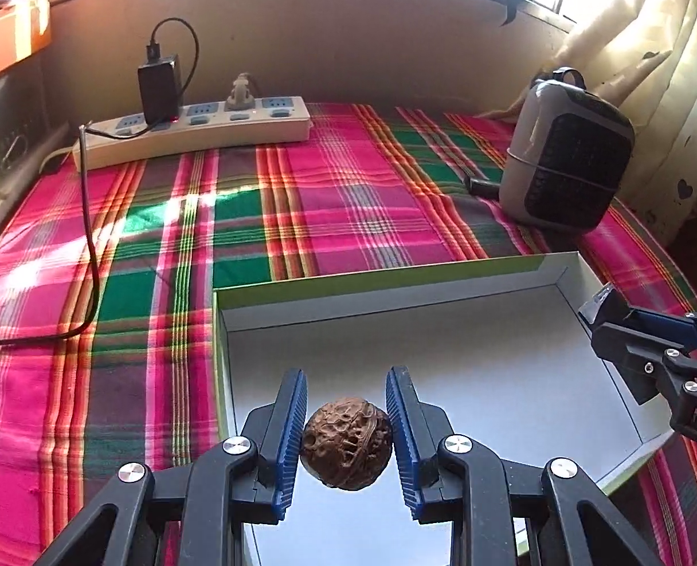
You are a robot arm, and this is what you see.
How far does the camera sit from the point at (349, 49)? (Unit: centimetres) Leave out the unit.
41.2
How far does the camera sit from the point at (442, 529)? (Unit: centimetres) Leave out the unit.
12.6
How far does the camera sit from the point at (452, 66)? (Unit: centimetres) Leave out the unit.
44.7
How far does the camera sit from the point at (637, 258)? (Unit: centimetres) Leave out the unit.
29.7
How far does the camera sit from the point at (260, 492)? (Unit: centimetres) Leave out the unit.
6.5
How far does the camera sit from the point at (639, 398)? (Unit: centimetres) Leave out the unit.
12.6
